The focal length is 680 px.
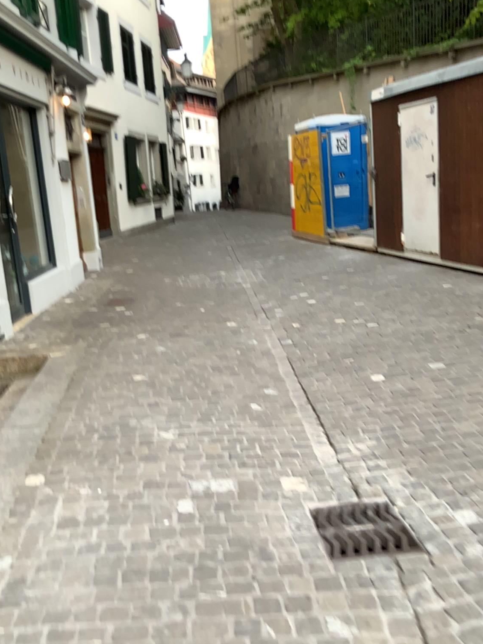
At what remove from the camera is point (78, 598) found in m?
2.34

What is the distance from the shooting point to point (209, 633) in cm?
215

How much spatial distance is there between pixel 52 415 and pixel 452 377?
8.81 ft

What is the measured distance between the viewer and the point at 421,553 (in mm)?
2601

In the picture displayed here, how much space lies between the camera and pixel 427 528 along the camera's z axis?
9.17 ft

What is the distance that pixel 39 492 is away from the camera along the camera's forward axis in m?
3.19

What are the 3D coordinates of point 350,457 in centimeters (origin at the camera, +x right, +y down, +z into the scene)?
(58, 72, 358)

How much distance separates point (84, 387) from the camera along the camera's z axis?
486 centimetres

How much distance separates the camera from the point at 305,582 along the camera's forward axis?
2435 mm

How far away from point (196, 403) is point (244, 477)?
1.15 metres

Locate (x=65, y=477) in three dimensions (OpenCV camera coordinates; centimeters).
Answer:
(-87, 77, 336)

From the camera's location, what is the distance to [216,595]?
235 centimetres

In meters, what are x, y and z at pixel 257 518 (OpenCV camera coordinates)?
(0.07, 0.86, 2.94)

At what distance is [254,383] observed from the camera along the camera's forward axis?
482 cm
